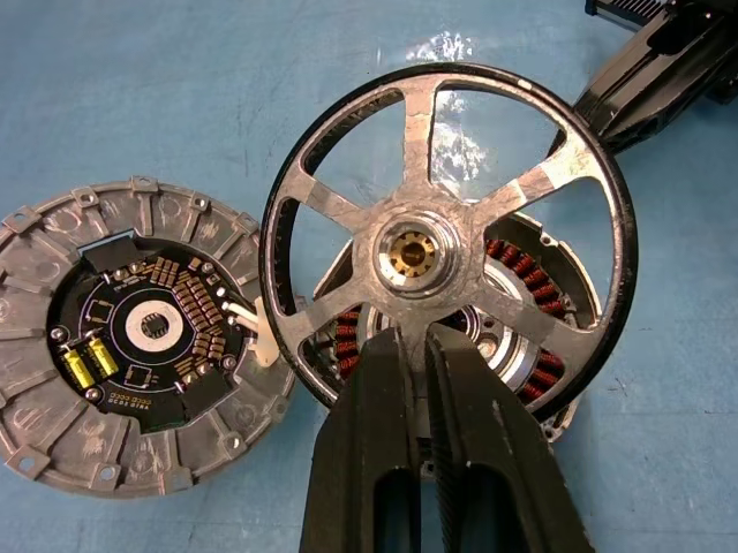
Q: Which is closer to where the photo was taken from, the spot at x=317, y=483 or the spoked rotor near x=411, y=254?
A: the spot at x=317, y=483
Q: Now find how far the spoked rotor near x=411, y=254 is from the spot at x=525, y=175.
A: 2.9 cm
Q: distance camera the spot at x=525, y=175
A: 9.3 cm
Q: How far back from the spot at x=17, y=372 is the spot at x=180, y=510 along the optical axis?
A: 6.6 cm
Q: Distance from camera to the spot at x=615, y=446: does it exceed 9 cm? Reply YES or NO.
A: YES
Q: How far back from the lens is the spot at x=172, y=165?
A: 25.2 cm
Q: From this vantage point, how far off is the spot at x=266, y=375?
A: 14.8 cm
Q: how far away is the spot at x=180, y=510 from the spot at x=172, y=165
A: 17.8 cm
